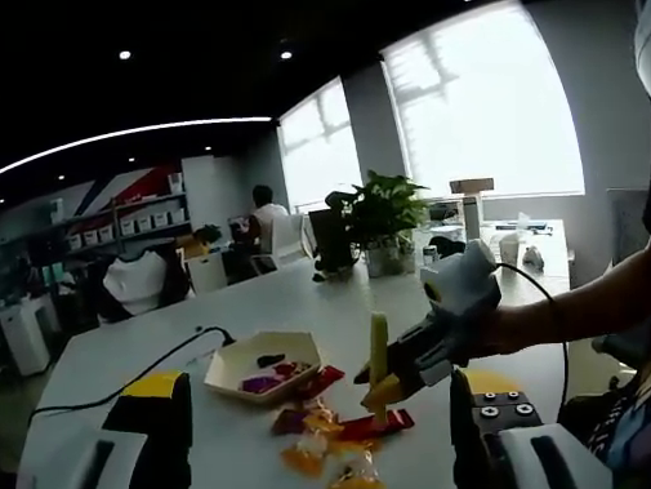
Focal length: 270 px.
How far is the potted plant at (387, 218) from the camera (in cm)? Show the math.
Physical size ≈ 33.7 cm
Endpoints: (367, 182), (414, 263)
Apparent size = √((414 − 367)² + (263 − 182)²) = 94 px
Distance from the camera = focal length × physical size ÷ apparent size = 270 × 33.7 ÷ 94 = 96.8 cm
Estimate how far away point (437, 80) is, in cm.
197.6
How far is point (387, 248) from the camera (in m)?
0.89
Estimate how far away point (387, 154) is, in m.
2.67
